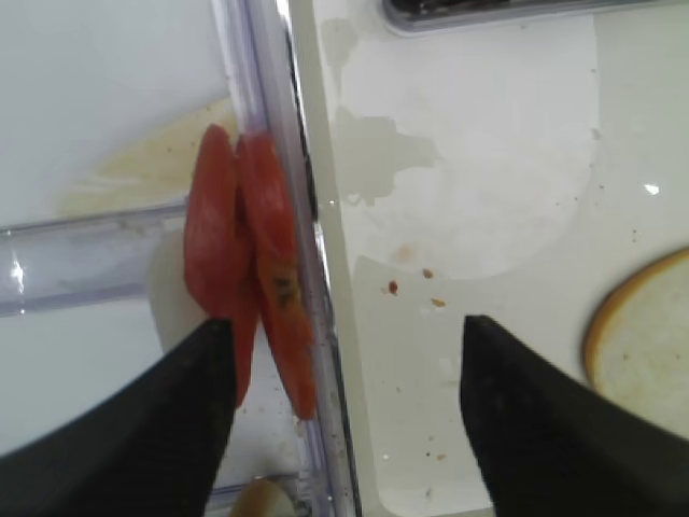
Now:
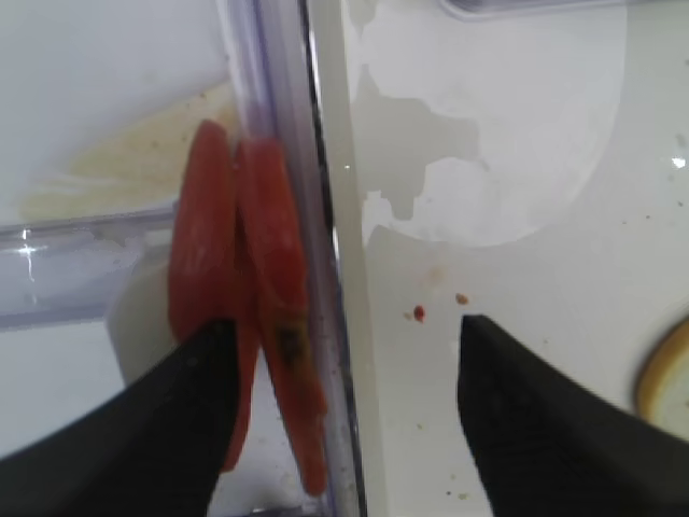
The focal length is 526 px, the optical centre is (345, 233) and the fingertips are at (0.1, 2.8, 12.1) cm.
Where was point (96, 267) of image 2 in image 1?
[120, 253]
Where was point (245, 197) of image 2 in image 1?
[245, 178]
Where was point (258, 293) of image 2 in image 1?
[256, 254]
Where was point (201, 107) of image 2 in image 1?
[207, 118]
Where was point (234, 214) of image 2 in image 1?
[234, 197]
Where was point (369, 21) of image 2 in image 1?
[344, 62]
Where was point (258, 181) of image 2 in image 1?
[256, 163]
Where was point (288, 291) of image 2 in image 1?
[282, 245]
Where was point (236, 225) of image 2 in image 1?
[236, 207]
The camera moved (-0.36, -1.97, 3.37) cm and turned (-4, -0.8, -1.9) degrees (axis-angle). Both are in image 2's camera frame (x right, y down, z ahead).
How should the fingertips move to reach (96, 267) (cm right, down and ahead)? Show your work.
Match in image 1: (120, 253)
Lens distortion: small
Corrected for the turn = (120, 253) rotated by (4, 0.8, 1.9) degrees = (129, 209)
Parallax in y = 209 - 267 = -58 px
Pixels from centre = 209 - 233 = -24 px
Depth = (focal length * move down - pixels from centre * move ahead) / parallax = (526 * (-1.97) - (-24) * 3.37) / (-58) = (-1036.22 - (-80.88)) / (-58) = -955.34 / (-58) = 16.5 cm
Right of the camera = (x - centre x) * depth / focal length = (96 - 345) * 16.5 / 526 = -7.8 cm
Down from the camera = (y - centre y) * depth / focal length = (267 - 233) * 16.5 / 526 = 1.1 cm
From the fingertips = (right, down, depth) - fingertips = (-7.8, 1.1, 16.5) - (0.1, 2.8, 12.1) = (-7.9, -1.7, 4.4) cm
Would closing now pinch that exact spot? no
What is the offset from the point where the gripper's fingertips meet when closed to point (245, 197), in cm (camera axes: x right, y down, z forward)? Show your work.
Match in image 1: (245, 178)
Lens distortion: small
Corrected for the turn = (245, 178) rotated by (4, 0.8, 1.9) degrees = (254, 138)
Parallax in y = 138 - 197 = -59 px
Pixels from centre = 138 - 233 = -95 px
Depth = (focal length * move down - pixels from centre * move ahead) / parallax = (526 * (-1.97) - (-95) * 3.37) / (-59) = (-1036.22 - (-320.15)) / (-59) = -716.07 / (-59) = 12.1 cm
Right of the camera = (x - centre x) * depth / focal length = (245 - 345) * 12.1 / 526 = -2.3 cm
Down from the camera = (y - centre y) * depth / focal length = (197 - 233) * 12.1 / 526 = -0.8 cm
From the fingertips = (right, down, depth) - fingertips = (-2.3, -0.8, 12.1) - (0.1, 2.8, 12.1) = (-2.4, -3.6, 0.0) cm
Would closing now pinch that exact spot? no
